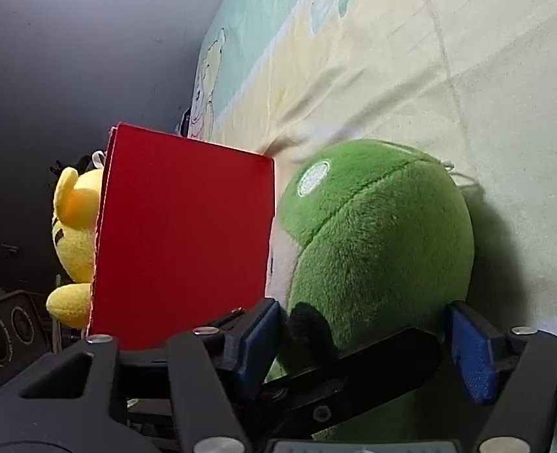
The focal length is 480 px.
Input: closer to camera: the spot at pixel column 42, row 349 or the spot at pixel column 497, row 63?
Output: spot at pixel column 497, row 63
Input: Estimate the real-world distance between the spot at pixel column 106, row 244 and the spot at pixel column 372, row 170. In millimeters, please. Number only.
Output: 227
Input: I want to know how far the spot at pixel column 497, row 63 is from the spot at pixel column 277, row 325. In millimeters, please. Number only.
Output: 134
Input: What's the range from the camera to the spot at pixel column 421, row 186 (millimeters)? Number only.
Output: 126
Input: Tell me how far into the scene the spot at pixel column 498, row 231 sits, measured from the camera. In millimeters, please. Number only.
Output: 165
Input: How far is the spot at pixel column 421, row 186 from the spot at pixel column 498, row 231 (millimeters)? Number only.
Output: 59
Input: camera to the spot at pixel column 106, row 244 distance pls
In millimeters, please. Number only.
Output: 307
Input: What's the range from the camera to the spot at pixel column 372, row 170 (millimeters)? Number only.
Output: 129
